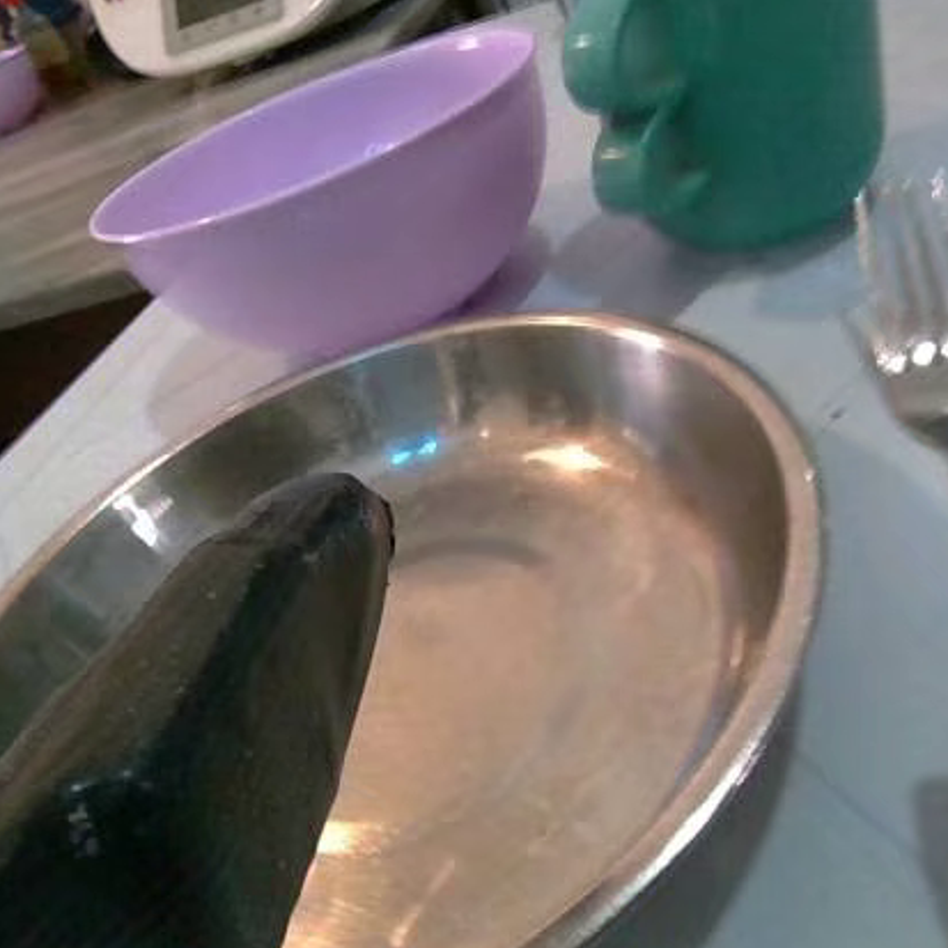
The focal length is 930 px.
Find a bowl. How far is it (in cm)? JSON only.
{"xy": [343, 210], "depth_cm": 22.6}
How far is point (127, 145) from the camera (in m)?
0.711
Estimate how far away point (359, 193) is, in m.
0.224
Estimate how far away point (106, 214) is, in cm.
27.7
